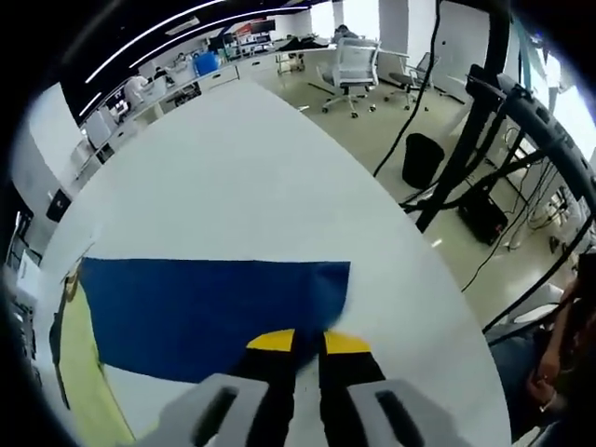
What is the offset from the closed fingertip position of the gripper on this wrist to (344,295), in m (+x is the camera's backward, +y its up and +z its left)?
(-0.001, 0.017, -0.015)

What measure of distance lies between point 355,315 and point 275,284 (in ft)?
0.20

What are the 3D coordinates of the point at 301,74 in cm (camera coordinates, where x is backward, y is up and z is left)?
(-300.4, 343.9, 10.7)

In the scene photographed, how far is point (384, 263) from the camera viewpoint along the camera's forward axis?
13.8cm

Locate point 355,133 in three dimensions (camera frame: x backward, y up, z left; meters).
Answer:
(-1.533, 0.955, -0.438)

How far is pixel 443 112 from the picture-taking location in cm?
184.6

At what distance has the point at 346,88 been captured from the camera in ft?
5.21

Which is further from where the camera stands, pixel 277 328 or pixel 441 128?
pixel 441 128

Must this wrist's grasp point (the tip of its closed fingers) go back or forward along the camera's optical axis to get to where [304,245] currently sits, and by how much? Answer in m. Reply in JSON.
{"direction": "forward", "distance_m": 0.025}

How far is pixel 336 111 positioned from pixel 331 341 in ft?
7.48

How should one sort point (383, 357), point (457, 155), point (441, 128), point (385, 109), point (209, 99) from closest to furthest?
point (383, 357)
point (457, 155)
point (209, 99)
point (441, 128)
point (385, 109)

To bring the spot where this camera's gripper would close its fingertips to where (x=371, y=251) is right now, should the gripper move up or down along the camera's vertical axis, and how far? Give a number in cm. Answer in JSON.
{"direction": "up", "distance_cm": 4.6}

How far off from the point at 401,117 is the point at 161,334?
8.034 ft

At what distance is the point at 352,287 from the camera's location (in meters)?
0.13

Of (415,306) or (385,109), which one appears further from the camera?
(385,109)

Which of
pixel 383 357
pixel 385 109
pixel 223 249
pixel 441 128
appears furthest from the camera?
pixel 385 109

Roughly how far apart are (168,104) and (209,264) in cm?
435.4

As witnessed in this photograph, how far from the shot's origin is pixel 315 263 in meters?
0.14

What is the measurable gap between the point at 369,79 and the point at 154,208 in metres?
2.10

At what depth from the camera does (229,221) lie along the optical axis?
0.573ft

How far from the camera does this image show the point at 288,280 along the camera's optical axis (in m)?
0.14

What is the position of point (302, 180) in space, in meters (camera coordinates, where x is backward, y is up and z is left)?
(-0.191, 0.060, 0.004)

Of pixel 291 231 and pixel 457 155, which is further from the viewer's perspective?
pixel 457 155

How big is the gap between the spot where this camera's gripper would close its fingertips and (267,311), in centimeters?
3.9

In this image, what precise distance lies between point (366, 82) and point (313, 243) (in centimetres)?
206.0

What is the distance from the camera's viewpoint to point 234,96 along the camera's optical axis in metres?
0.41

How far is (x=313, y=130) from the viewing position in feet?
0.80
